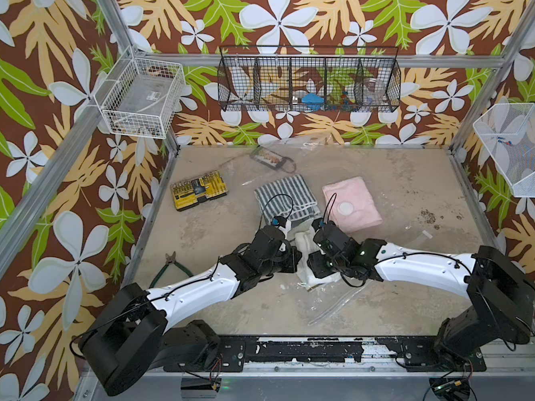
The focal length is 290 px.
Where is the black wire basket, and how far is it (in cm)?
(277, 78), 100.0 cm
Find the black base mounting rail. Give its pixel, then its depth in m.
(280, 354), 0.765 m
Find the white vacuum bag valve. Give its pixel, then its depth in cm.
(345, 207), 100.2 cm
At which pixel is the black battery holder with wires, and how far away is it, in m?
(266, 156), 1.174 m
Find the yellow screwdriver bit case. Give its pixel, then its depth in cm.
(186, 193), 105.1 cm
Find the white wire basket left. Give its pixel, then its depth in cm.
(141, 97), 87.6 cm
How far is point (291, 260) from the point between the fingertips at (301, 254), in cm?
10.9
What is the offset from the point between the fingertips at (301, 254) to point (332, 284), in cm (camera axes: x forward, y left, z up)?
1.9, -9.3, -9.6
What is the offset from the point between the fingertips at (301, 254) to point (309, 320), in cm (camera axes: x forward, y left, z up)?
-5.2, -2.3, -16.6
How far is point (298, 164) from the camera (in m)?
1.173
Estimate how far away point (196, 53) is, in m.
0.951
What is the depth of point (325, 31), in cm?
89.3
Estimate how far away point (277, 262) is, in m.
0.723
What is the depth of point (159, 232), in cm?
101.7
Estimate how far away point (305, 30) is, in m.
0.893
